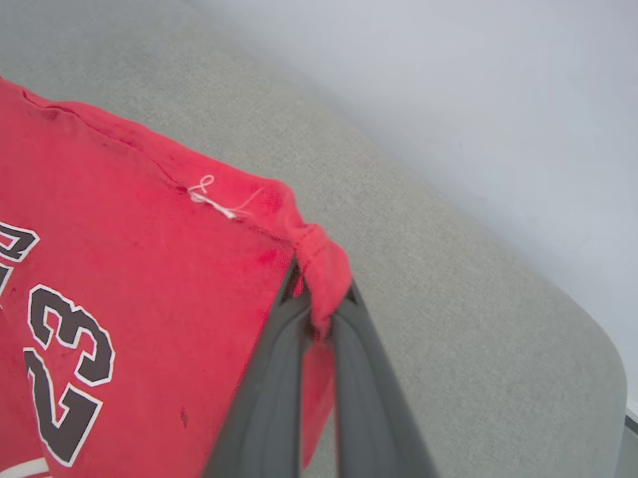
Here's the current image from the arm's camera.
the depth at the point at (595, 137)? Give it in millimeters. 383 millimeters
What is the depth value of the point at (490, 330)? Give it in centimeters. 34.7 centimeters
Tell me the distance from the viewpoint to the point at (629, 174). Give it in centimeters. 38.7 centimeters
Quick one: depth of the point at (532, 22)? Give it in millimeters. 344 millimeters
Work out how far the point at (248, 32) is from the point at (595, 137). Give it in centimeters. 55.4 centimeters
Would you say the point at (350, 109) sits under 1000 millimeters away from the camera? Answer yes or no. yes
